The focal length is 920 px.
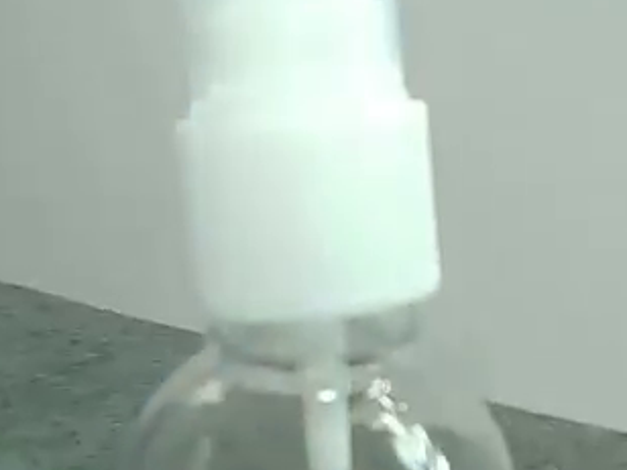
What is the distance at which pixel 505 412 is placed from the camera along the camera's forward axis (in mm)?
298

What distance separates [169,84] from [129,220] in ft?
0.19

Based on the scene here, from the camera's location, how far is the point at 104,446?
278mm

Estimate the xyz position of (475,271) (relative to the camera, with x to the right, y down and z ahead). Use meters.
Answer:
(0.053, 0.012, 0.300)

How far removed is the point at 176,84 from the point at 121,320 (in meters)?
0.10

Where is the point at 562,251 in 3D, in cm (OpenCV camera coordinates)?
(7.8, 0.5, 28.4)

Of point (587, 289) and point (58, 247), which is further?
point (58, 247)

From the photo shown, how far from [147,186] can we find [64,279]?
64 mm

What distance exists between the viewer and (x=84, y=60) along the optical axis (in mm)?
355

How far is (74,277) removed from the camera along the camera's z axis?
38.6 centimetres

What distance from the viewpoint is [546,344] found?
0.962 ft

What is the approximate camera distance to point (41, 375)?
0.32 meters

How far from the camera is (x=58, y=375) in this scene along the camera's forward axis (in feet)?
1.05

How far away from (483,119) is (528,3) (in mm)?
36

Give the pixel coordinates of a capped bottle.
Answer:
(314, 450)

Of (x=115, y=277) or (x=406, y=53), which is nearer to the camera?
(x=406, y=53)

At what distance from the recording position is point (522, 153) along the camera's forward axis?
0.929 ft
